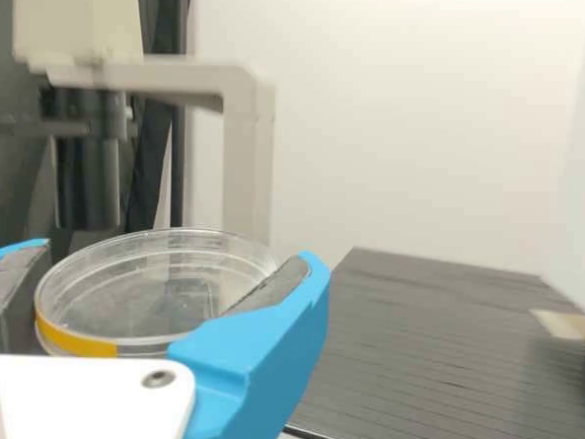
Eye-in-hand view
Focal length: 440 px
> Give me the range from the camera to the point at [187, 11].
101.5cm
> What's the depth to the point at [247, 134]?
28.6cm
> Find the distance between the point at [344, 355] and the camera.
39.4cm
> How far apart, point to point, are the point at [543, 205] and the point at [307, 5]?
60.9cm
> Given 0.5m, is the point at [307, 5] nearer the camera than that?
No
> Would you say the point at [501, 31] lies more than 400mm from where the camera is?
Yes
